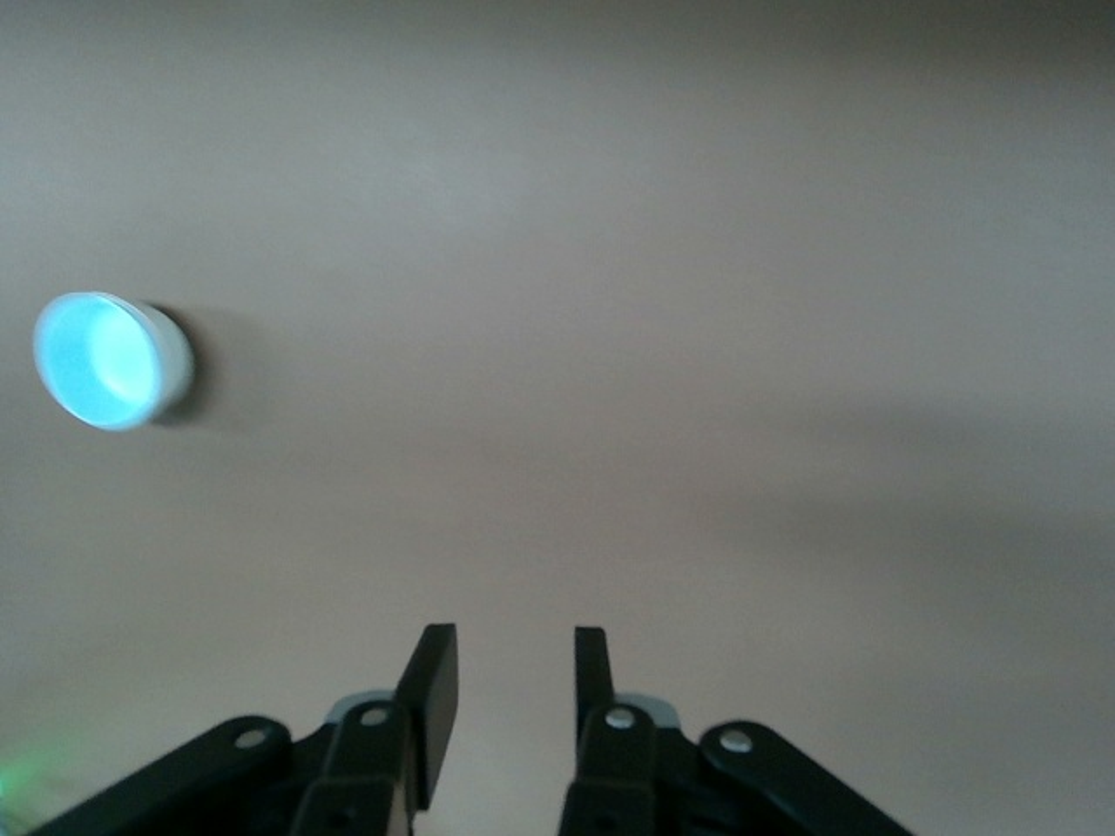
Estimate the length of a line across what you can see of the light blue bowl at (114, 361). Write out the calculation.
Physical size ≈ 14.0 cm
Opposite edges: (35, 361), (192, 361)
Size in pixels = 192 − 35 = 157 px
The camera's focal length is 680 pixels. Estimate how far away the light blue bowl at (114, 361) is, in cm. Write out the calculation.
Depth = focal length × physical size ÷ size in pixels = 680 × 14.0 ÷ 157 = 60.6 cm
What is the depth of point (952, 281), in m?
0.52
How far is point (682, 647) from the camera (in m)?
0.63
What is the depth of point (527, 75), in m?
0.54
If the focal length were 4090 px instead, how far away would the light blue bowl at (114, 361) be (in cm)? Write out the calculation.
Depth = focal length × physical size ÷ size in pixels = 4090 × 14.0 ÷ 157 = 364.7 cm
